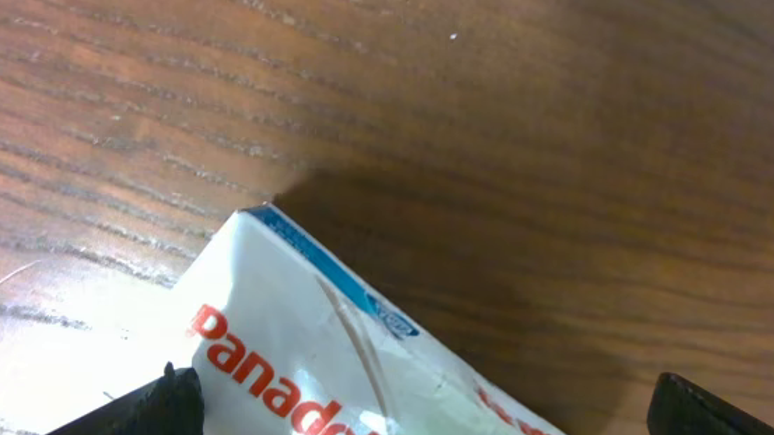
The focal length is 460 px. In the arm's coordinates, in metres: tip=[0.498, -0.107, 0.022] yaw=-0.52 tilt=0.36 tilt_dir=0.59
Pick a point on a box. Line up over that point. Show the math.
Box: pixel (388, 390)
Where the gripper would land: (423, 408)
Gap right in the picture ≈ -0.007 m
Gap up in the picture ≈ 0.004 m
Picture right, in the arm's axes = (cos(yaw), sin(yaw)) = (cos(-0.52), sin(-0.52)) = (0.868, -0.497)
Picture up, in the arm's axes = (-sin(yaw), cos(yaw)) = (0.497, 0.868)
Move = gap right × picture right + gap up × picture up = -0.007 × (0.868, -0.497) + 0.004 × (0.497, 0.868) = (-0.004, 0.007) m
New position = tip + move = (0.498, -0.107) + (-0.004, 0.007) = (0.494, -0.100) m
Length of the move = √((-0.004)² + 0.007²) = 0.008 m
Lined up before moving (within 0.02 m)? 0.008 < 0.02, so yes
